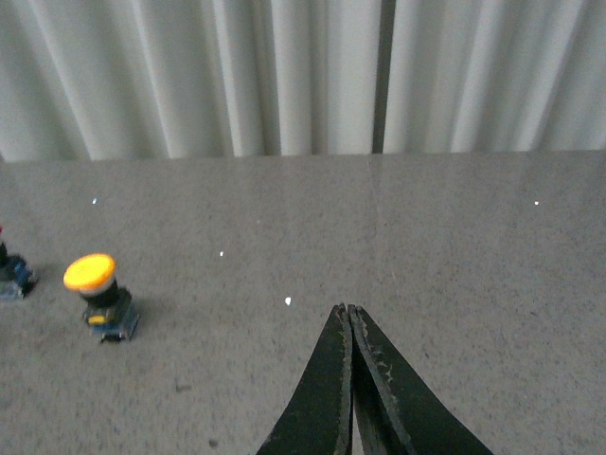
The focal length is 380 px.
depth of point x=529, y=367 - 31 cm
point x=311, y=239 distance to camera - 47 cm
sensor-to-point x=365, y=230 distance - 48 cm
measured depth of point x=69, y=299 - 39 cm
depth of point x=457, y=433 - 6 cm
point x=277, y=413 depth - 28 cm
